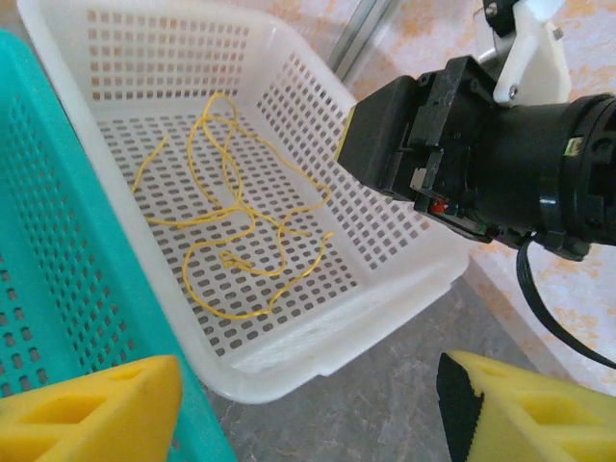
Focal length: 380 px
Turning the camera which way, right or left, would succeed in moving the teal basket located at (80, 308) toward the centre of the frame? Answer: Left
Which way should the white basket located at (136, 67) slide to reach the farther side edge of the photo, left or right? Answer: Right
